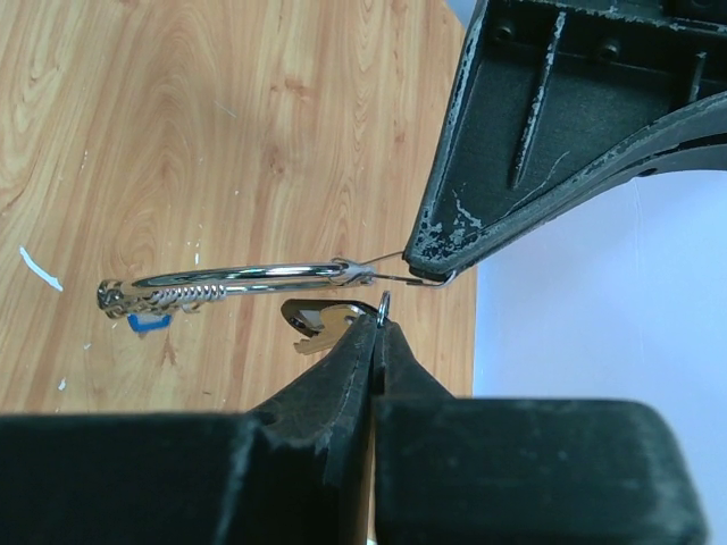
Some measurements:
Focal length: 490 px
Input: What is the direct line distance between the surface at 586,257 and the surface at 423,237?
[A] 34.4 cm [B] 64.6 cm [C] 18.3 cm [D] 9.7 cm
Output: [B]
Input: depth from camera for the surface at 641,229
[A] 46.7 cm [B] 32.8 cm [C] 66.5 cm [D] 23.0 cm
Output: [C]
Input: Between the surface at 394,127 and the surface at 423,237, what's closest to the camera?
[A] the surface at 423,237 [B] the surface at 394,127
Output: [A]
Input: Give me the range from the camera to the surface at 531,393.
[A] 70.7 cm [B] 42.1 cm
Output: [A]
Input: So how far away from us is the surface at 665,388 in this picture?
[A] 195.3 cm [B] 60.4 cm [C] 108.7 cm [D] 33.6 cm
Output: [B]
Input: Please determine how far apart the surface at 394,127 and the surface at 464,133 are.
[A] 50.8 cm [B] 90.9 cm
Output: [A]
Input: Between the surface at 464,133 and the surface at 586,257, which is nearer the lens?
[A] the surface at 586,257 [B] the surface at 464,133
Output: [B]
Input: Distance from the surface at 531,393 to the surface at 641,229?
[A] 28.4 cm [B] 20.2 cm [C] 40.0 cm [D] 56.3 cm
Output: [A]
